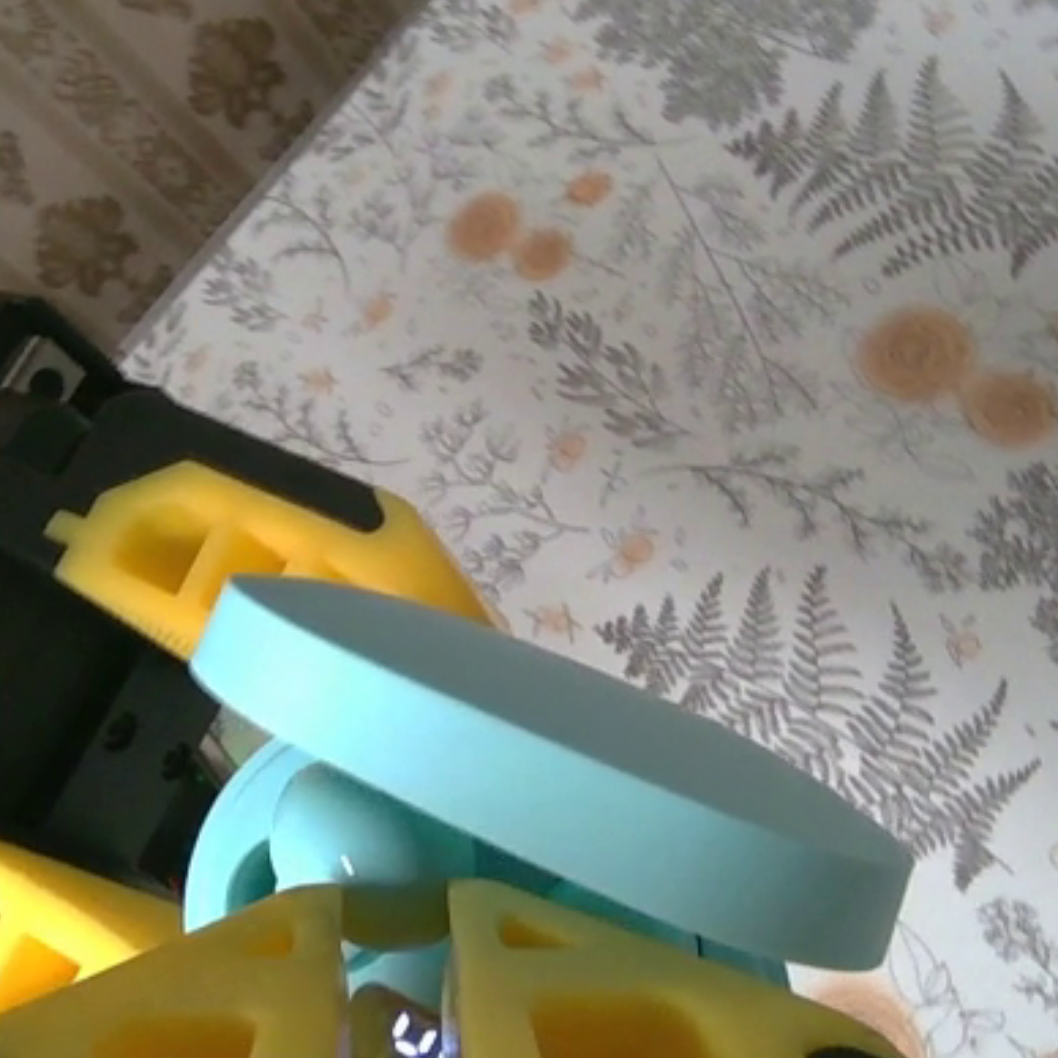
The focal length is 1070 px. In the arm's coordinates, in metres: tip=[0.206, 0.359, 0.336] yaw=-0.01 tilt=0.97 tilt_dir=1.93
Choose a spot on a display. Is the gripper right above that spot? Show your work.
Display: pixel (394, 1034)
Spot straight below the gripper: (395, 933)
Error right in the picture ≈ -0.007 m
Error up in the picture ≈ -0.008 m
Picture right, in the arm's axes = (cos(yaw), sin(yaw)) = (cos(-0.01), sin(-0.01)) = (1.000, -0.010)
Picture up, in the arm's axes = (-sin(yaw), cos(yaw)) = (0.010, 1.000)
Move = error right × picture right + error up × picture up = -0.007 × (1.000, -0.010) + (-0.008) × (0.010, 1.000) = (-0.007, -0.008) m
Goal = tip + move = (0.206, 0.359) + (-0.007, -0.008) = (0.199, 0.351) m
Length of the move = √((-0.007)² + (-0.008)²) = 0.011 m
Lined up (within 0.02 m)? 0.011 < 0.02, so yes
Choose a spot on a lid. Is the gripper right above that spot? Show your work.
Lid: pixel (636, 800)
Spot straight below the gripper: (395, 933)
Error right in the picture ≈ 0.025 m
Error up in the picture ≈ 0.007 m
Picture right, in the arm's axes = (cos(yaw), sin(yaw)) = (cos(-0.01), sin(-0.01)) = (1.000, -0.010)
Picture up, in the arm's axes = (-sin(yaw), cos(yaw)) = (0.010, 1.000)
Move = error right × picture right + error up × picture up = 0.025 × (1.000, -0.010) + 0.007 × (0.010, 1.000) = (0.025, 0.007) m
Goal = tip + move = (0.206, 0.359) + (0.025, 0.007) = (0.231, 0.366) m
Length of the move = √(0.025² + 0.007²) = 0.026 m
Lined up (within 0.02 m)? 0.026 ≥ 0.02, so no
